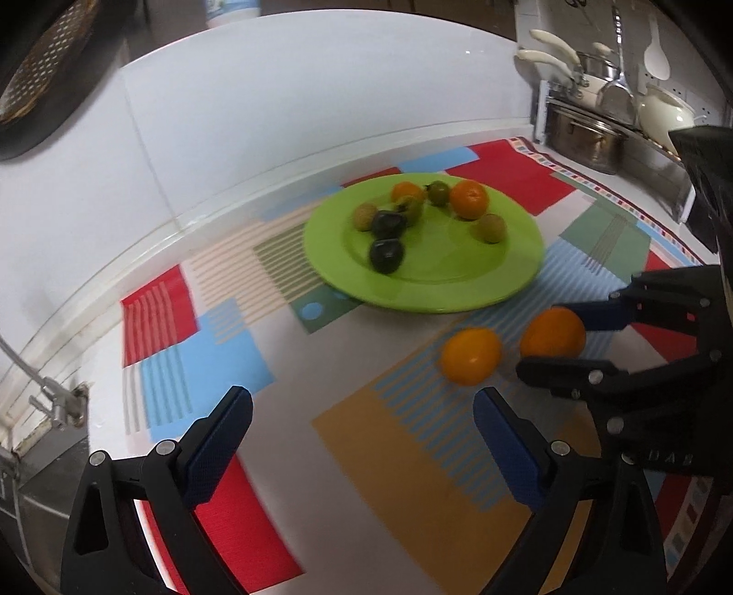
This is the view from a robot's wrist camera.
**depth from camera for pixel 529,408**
Depth: 139 mm.

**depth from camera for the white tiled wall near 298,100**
Depth: 236 mm.

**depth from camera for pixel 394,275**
Depth: 215 mm.

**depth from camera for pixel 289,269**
Depth: 244 mm.

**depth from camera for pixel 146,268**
Depth: 233 mm.

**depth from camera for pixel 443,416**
Depth: 146 mm.

